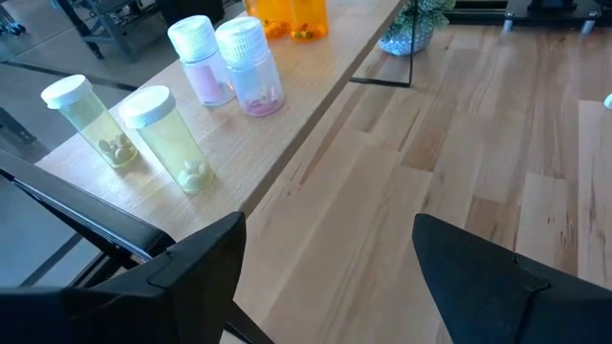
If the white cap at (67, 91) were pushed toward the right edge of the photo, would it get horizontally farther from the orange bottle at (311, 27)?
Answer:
No
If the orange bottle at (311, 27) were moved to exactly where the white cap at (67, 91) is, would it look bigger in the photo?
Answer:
Yes
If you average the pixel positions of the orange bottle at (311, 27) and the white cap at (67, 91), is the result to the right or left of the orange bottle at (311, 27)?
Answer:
Left
